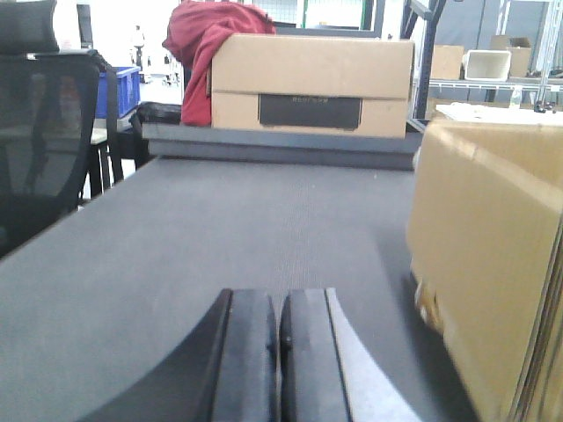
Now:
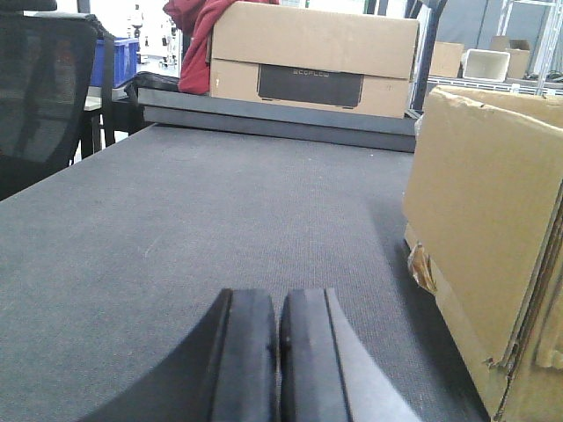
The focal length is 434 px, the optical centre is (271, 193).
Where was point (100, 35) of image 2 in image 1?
[103, 69]
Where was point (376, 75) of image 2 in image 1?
[375, 97]
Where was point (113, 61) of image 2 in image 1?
[116, 93]
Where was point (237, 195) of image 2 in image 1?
[244, 232]
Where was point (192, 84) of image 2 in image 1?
[194, 116]
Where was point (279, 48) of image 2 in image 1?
[277, 76]
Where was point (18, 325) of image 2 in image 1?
[38, 393]
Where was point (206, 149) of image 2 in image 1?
[211, 182]
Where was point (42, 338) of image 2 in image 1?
[61, 406]
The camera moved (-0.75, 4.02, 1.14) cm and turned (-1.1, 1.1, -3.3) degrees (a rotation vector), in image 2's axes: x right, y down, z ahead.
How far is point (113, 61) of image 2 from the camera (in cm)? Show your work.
In image 1: (116, 93)
Lens distortion: small
Corrected for the turn = (116, 93) rotated by (1.1, -1.1, 3.3) degrees = (112, 74)
Parallax in y = 74 - 61 = 13 px
Pixels from centre = 74 - 193 = -119 px
Depth = (focal length * move down - pixels from centre * move ahead) / parallax = (434 * 4.02 - (-119) * 1.14) / 13 = (1744.68 - (-135.66)) / 13 = 1880.34 / 13 = 144.6 cm
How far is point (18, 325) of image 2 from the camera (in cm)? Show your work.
In image 1: (38, 393)
Lens distortion: small
Corrected for the turn = (38, 393) rotated by (1.1, -1.1, 3.3) degrees = (18, 371)
Parallax in y = 371 - 325 = 46 px
Pixels from centre = 371 - 193 = 178 px
Depth = (focal length * move down - pixels from centre * move ahead) / parallax = (434 * 4.02 - 178 * 1.14) / 46 = (1744.68 - 202.92) / 46 = 1541.76 / 46 = 33.5 cm
